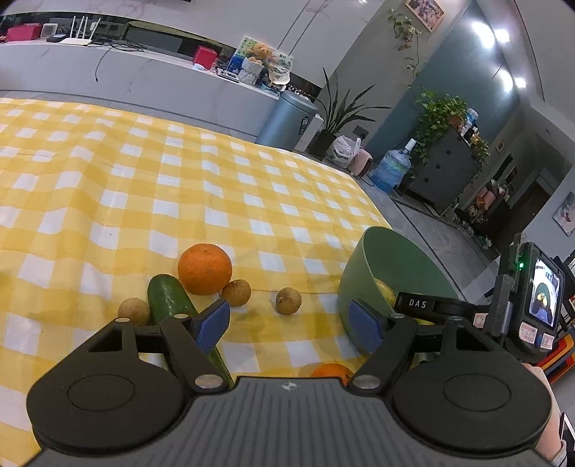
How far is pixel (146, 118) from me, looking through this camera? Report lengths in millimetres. about 385 millimetres
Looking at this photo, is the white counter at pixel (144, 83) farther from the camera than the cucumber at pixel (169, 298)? yes
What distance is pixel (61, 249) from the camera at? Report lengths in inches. about 6.3 inches
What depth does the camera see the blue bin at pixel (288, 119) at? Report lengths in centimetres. about 145.2 centimetres
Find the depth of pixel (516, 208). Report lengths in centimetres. about 415.7 centimetres
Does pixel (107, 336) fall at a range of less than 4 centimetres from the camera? no
